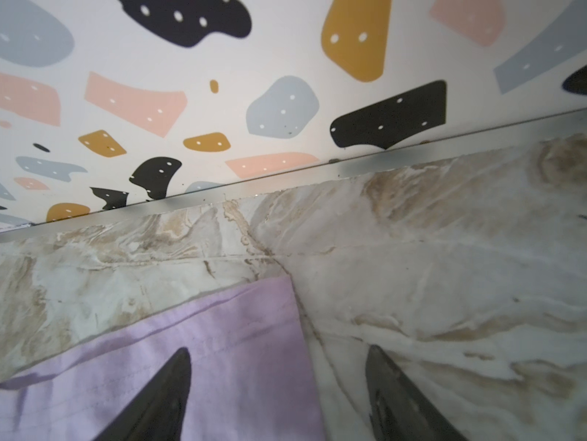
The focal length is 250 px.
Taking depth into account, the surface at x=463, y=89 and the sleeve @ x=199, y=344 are 16.9 centimetres apart.
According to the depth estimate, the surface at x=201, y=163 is 15.6 centimetres from the camera.
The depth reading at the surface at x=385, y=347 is 10.1 centimetres.
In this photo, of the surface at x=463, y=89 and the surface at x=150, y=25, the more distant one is the surface at x=463, y=89.
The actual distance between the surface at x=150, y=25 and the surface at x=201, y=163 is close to 7.7 centimetres.
